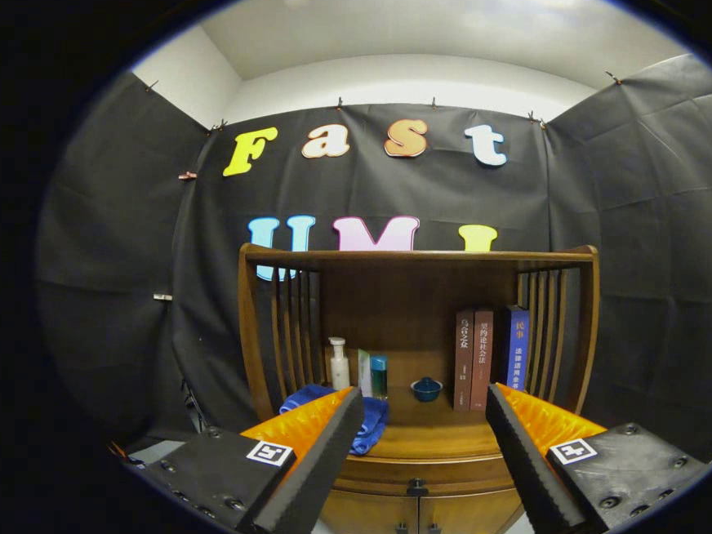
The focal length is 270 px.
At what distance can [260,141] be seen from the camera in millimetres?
1227

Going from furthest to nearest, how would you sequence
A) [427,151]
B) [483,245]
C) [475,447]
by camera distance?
[427,151] → [483,245] → [475,447]

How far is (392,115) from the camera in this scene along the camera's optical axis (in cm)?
117.4

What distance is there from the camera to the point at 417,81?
1234mm

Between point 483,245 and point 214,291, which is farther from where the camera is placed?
point 214,291

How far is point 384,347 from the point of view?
0.668 metres

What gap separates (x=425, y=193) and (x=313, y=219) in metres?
0.485

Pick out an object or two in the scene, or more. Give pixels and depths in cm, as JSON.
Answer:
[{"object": "counter", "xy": [428, 440], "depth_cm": 37.7}]

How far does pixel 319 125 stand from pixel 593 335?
1460 millimetres

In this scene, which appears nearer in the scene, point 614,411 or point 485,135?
point 614,411

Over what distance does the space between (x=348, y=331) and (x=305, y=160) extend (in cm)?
93.4

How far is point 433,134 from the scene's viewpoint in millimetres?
1121

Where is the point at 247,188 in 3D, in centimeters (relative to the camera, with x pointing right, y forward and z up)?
(-54.6, 117.9, 42.9)

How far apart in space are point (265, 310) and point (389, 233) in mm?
618

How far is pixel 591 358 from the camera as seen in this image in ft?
0.842

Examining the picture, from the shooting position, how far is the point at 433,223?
1.040m

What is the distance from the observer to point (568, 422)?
0.065 m

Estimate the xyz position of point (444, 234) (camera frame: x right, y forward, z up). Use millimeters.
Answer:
(350, 1026, 152)
